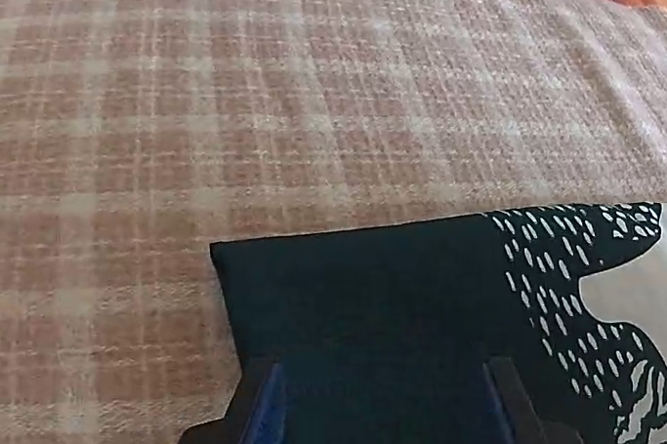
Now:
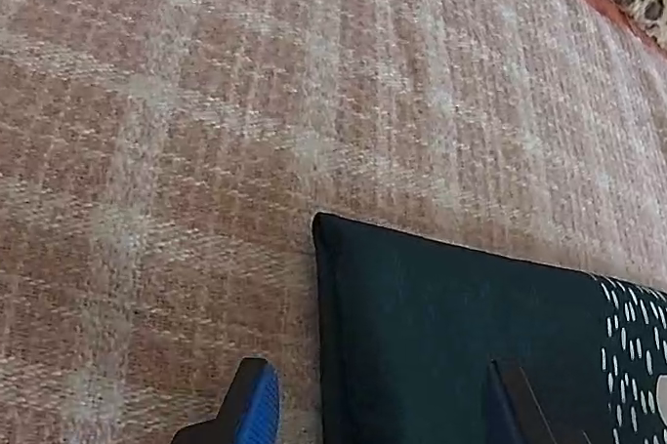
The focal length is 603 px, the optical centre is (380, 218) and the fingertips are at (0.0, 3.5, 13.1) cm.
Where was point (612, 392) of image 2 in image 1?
[530, 307]
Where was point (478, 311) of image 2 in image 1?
[365, 279]
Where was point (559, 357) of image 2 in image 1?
[465, 296]
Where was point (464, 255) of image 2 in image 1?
[349, 236]
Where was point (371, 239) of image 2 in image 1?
[251, 251]
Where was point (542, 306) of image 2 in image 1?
[434, 255]
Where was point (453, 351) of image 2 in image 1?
[344, 313]
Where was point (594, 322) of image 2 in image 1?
[495, 253]
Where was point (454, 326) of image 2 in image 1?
[341, 294]
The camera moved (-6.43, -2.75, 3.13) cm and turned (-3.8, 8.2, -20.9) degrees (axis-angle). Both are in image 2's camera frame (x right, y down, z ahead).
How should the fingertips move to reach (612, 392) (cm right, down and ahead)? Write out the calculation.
Same point in image 1: (530, 307)
Lens distortion: too large to triangulate
Estimated depth ≈ 17.9 cm
Right of the camera ≈ 7.5 cm
Down from the camera ≈ 5.7 cm
From the fingertips = (right, down, depth) - fingertips = (7.5, 5.7, 17.9) - (0.0, 3.5, 13.1) = (7.5, 2.2, 4.8) cm
Would closing now pinch that exact spot? no
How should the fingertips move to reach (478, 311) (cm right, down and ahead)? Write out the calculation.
Same point in image 1: (365, 279)
Lens distortion: small
Without the rotation = (365, 279) rotated by (3.8, -8.2, 20.9) degrees = (266, 215)
Disparity in x = 266 - 478 = -212 px
Pixels from centre = 266 - 380 = -114 px
Depth = (focal length × move right - pixels from centre × move ahead) / disparity = (603 × (-6.43) - (-114) × 3.13) / (-212) = (-3877.29 - (-356.82)) / (-212) = -3520.47 / (-212) = 16.6 cm
Right of the camera = (x - centre x) × depth / focal length = (478 - 380) × 16.6 / 603 = 2.7 cm
Down from the camera = (y - centre y) × depth / focal length = (311 - 218) × 16.6 / 603 = 2.6 cm
From the fingertips = (right, down, depth) - fingertips = (2.7, 2.6, 16.6) - (0.0, 3.5, 13.1) = (2.7, -0.9, 3.5) cm
Would closing now pinch that exact spot? no
